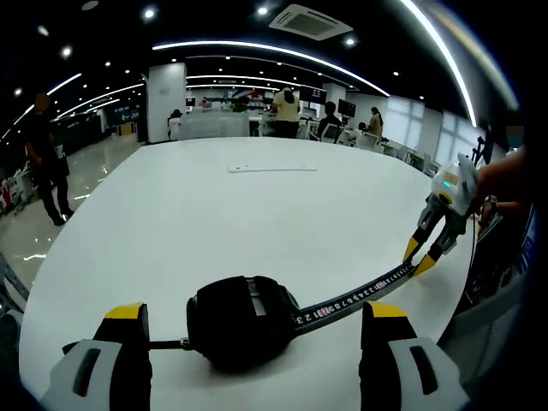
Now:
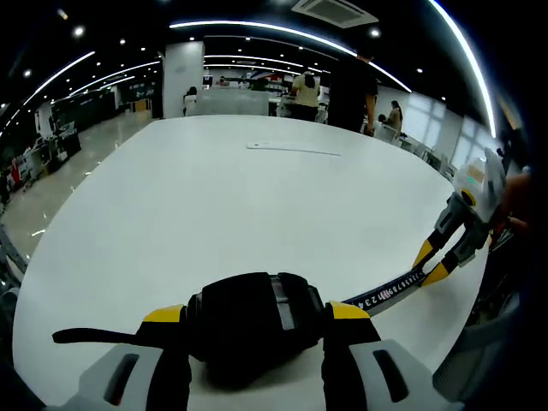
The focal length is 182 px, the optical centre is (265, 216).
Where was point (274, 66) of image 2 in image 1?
[254, 83]
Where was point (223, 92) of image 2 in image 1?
[205, 114]
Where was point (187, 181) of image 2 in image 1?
[176, 208]
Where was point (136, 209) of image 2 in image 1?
[132, 235]
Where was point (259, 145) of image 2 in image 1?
[240, 168]
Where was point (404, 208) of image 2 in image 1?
[384, 213]
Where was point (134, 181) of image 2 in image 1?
[127, 209]
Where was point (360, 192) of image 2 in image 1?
[340, 204]
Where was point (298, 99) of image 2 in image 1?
[279, 116]
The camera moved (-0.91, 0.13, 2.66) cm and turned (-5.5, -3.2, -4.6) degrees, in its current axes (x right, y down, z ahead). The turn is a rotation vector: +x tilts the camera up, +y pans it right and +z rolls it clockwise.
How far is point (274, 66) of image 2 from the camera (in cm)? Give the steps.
Match in image 1: (254, 83)
Lens distortion: too large to triangulate
Depth by eye ≈ 495.7 cm
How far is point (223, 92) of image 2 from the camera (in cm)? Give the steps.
Match in image 1: (205, 114)
Lens distortion: too large to triangulate
Depth by eye ≈ 91.2 cm
